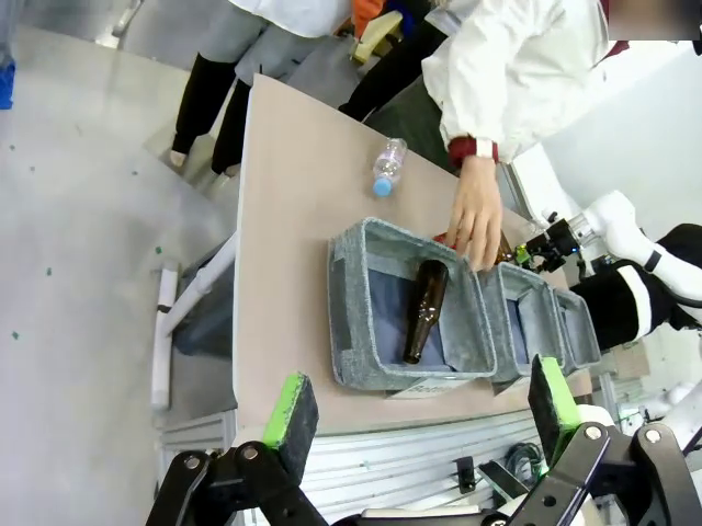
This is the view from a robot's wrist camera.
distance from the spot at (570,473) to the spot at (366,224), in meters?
0.486 meters
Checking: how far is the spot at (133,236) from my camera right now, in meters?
1.246 meters
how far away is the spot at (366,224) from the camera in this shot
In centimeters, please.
54.6 centimeters
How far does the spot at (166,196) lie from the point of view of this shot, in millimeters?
1388 millimeters
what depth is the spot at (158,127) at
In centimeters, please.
147.2 centimeters
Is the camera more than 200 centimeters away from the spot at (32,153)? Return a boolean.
false
